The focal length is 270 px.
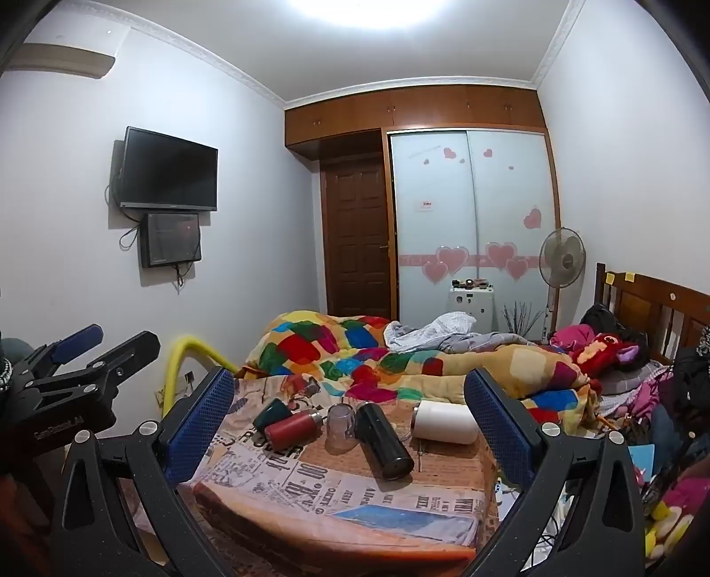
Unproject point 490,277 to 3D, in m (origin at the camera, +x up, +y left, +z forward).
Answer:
(0.139, -1.248, 2.148)

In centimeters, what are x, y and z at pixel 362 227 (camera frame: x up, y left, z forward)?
(76.2, -18.1, 310.1)

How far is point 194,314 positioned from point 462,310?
1894mm

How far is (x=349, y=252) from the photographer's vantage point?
3.21 m

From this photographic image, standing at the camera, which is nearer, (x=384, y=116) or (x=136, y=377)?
(x=136, y=377)

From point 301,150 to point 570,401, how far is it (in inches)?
122.68

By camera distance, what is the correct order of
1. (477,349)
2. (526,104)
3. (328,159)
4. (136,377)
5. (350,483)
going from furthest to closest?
(328,159)
(526,104)
(136,377)
(477,349)
(350,483)

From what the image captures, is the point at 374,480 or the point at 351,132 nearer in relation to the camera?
the point at 374,480

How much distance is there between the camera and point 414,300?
7.985 feet

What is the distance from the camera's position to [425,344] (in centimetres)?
113.1

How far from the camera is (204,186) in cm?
149.4

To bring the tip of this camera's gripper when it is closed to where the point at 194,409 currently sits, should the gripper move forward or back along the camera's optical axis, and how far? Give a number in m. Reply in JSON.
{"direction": "back", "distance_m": 0.047}

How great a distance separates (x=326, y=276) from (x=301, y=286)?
0.46 meters

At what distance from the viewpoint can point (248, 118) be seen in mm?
1913

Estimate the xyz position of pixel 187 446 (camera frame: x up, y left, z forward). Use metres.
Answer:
(-0.052, 0.055, 0.071)

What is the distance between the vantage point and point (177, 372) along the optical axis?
132.7 centimetres

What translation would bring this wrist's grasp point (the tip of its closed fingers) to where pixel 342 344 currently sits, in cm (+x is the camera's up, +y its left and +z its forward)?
(-20.2, 2.1, 114.1)

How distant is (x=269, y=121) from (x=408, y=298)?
2166mm

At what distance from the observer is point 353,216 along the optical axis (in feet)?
10.21

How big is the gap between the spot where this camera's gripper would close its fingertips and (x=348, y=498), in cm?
41.5

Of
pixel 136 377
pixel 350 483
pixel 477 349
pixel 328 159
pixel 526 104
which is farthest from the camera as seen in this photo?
pixel 328 159

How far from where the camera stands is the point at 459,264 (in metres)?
2.24

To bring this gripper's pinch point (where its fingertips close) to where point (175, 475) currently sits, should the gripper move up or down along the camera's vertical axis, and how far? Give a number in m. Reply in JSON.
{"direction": "down", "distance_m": 0.022}

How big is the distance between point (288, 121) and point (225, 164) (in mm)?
1174

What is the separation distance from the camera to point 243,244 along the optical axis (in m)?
2.04

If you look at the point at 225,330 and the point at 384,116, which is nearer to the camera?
the point at 225,330

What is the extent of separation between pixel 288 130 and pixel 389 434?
9.604 feet
